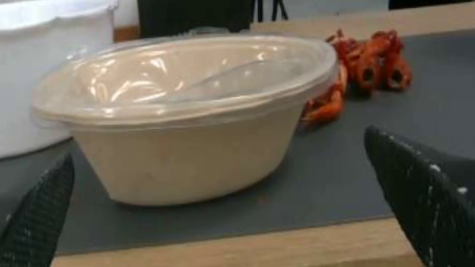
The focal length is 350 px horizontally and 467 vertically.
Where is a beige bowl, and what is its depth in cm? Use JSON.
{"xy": [188, 124], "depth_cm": 17.3}
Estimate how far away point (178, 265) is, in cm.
19.1
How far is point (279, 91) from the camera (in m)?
0.186
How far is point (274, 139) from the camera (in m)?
0.218
